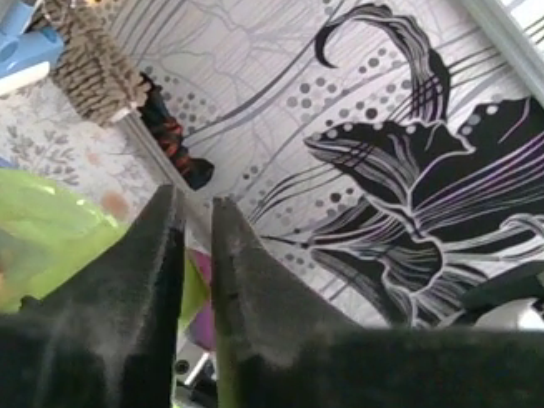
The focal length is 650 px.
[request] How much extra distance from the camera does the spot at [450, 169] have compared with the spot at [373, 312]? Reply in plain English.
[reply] How much farther the spot at [450, 169] is than the spot at [373, 312] from the camera: 735 mm.
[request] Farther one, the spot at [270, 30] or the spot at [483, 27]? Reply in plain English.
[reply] As for the spot at [270, 30] and the spot at [483, 27], the farther away is the spot at [270, 30].
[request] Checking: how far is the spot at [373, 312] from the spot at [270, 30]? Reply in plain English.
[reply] Measured in 3D, the distance from the spot at [373, 312] to the spot at [270, 30] is 816 mm.
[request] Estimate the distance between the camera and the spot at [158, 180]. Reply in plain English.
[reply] The spot at [158, 180] sits 880 mm from the camera.
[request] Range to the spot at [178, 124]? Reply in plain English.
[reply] The picture puts the spot at [178, 124] at a depth of 977 mm.
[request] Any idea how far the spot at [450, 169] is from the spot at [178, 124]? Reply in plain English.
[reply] The spot at [450, 169] and the spot at [178, 124] sit about 400 mm from each other.
